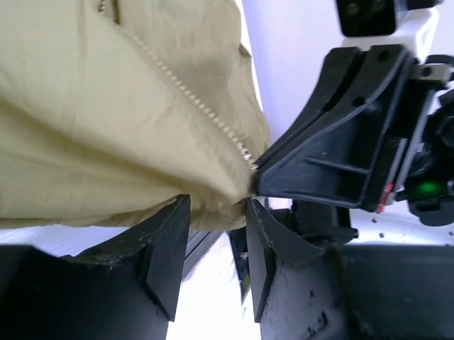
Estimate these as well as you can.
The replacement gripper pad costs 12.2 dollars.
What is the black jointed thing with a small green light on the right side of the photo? It looks like a robot arm with a gripper.
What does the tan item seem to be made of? Fabric
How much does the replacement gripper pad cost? The replacement gripper pad costs 12.2 dollars.
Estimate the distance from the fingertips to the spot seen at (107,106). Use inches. ~2.8 in
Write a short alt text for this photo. Black robot grippers hold the edge of a tan item with a zipper or trim above a pale surface.
